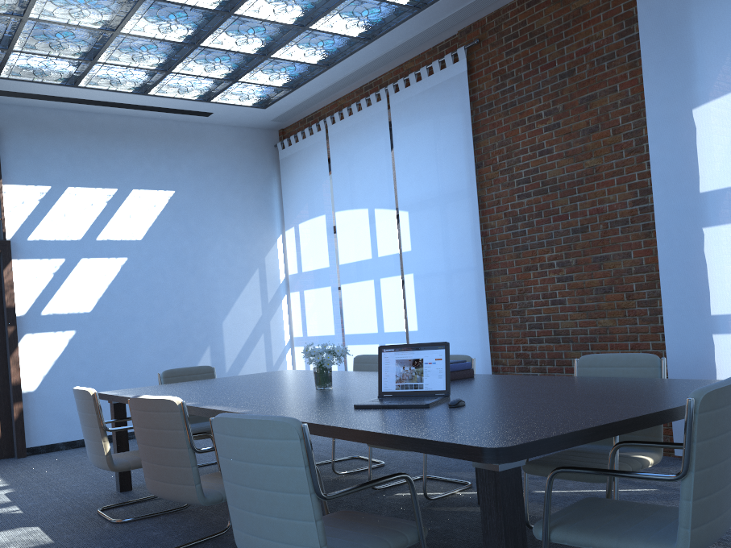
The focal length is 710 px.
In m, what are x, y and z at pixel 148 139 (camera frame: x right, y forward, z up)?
(-2.75, 9.09, 1.70)

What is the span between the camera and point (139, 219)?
891 cm

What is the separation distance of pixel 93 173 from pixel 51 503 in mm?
4483

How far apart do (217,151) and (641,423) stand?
26.2ft

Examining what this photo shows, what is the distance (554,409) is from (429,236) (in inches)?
187

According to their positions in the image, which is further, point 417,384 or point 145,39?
point 145,39

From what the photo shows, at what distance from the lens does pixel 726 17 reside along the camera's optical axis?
197 inches

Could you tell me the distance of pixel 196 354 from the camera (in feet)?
30.0

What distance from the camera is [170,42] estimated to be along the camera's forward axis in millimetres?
6884

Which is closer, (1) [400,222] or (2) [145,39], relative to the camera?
(2) [145,39]

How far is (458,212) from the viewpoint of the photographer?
7161 millimetres

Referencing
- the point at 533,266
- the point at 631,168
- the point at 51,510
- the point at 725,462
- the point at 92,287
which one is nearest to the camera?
the point at 725,462

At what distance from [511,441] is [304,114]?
25.8 ft

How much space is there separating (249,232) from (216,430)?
7.27m

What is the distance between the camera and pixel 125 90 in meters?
8.10

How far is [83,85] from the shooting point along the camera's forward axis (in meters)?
7.81

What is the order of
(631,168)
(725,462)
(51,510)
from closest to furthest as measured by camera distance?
1. (725,462)
2. (51,510)
3. (631,168)

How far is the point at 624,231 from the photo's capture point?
574 centimetres

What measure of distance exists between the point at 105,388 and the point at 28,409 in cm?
87

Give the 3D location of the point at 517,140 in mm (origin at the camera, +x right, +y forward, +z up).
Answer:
(1387, 6624, 1211)

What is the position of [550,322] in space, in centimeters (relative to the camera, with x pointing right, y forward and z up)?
(164, 635, -43)

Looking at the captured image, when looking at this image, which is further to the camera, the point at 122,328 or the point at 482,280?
the point at 122,328

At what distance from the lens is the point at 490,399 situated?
3347 millimetres
